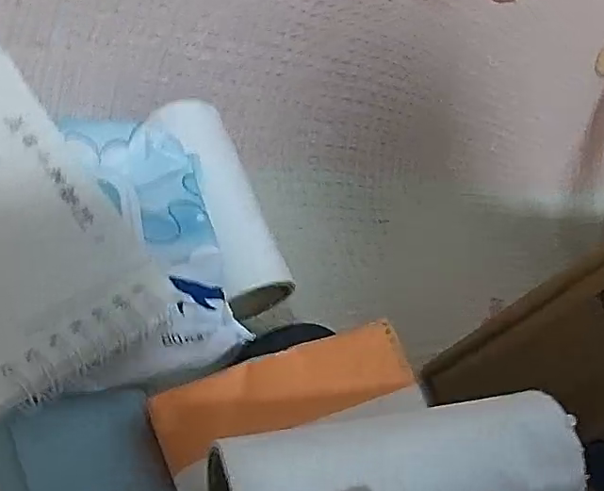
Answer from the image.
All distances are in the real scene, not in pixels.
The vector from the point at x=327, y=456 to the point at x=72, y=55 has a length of 21.8 centimeters.
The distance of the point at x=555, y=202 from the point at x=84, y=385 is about 52.2 centimeters.
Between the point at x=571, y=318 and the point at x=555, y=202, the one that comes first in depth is the point at x=571, y=318.
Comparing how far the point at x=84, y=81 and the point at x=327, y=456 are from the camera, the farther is the point at x=84, y=81.
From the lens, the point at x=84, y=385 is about 16.1 centimeters away.
